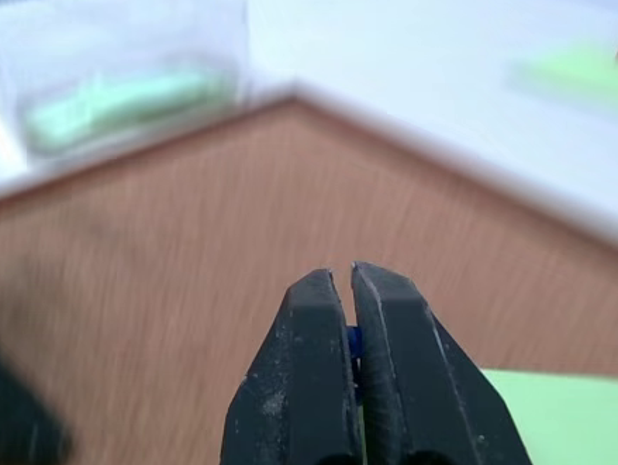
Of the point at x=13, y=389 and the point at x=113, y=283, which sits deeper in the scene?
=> The point at x=113, y=283
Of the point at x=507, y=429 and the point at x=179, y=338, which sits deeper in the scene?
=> The point at x=179, y=338
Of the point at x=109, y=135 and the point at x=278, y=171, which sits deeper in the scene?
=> The point at x=109, y=135
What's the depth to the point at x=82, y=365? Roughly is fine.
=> About 16 centimeters
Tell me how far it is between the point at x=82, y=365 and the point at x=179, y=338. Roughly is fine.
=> About 3 centimeters
